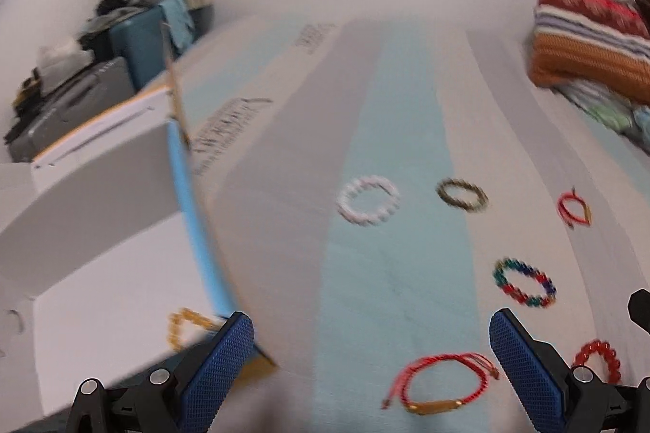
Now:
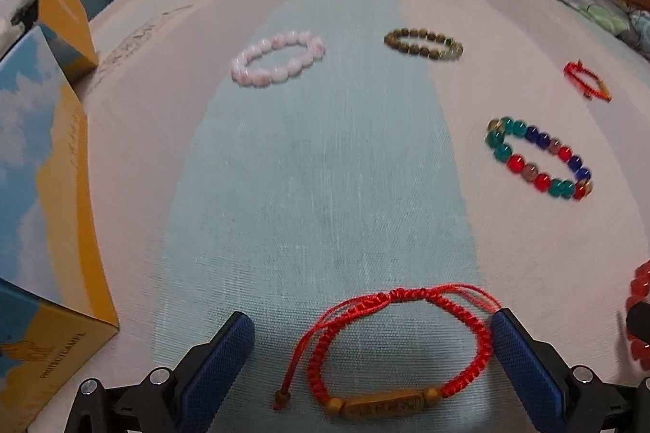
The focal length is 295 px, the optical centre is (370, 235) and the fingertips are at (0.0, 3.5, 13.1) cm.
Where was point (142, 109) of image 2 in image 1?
[268, 216]
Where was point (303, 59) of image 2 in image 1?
[388, 207]
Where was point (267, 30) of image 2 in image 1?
[354, 163]
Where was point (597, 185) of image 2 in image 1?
[560, 296]
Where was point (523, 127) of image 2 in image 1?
[516, 263]
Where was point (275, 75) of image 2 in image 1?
[371, 219]
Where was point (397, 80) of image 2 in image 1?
[445, 228]
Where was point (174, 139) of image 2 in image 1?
[308, 253]
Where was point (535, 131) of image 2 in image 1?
[523, 266]
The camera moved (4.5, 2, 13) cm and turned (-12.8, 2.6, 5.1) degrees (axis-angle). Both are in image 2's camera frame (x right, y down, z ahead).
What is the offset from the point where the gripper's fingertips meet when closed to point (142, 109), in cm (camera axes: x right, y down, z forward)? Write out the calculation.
Match in image 1: (268, 216)
Lens distortion: too large to triangulate
Depth by eye ~ 16.1 cm
Right of the camera ~ -17.7 cm
Down from the camera ~ -9.8 cm
Offset = (right, down, depth) - fingertips = (-17.7, -9.8, 16.1) - (0.0, 3.5, 13.1) = (-17.7, -13.3, 3.0) cm
Would closing now pinch that exact spot? no
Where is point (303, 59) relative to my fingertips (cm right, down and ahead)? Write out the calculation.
Match in image 1: (388, 207)
Lens distortion: too large to triangulate
Depth by eye ~ 17.7 cm
Right of the camera ~ -4.7 cm
Down from the camera ~ -12.4 cm
Offset = (right, down, depth) - fingertips = (-4.7, -12.4, 17.7) - (0.0, 3.5, 13.1) = (-4.7, -15.9, 4.6) cm
Would closing now pinch that exact spot? no
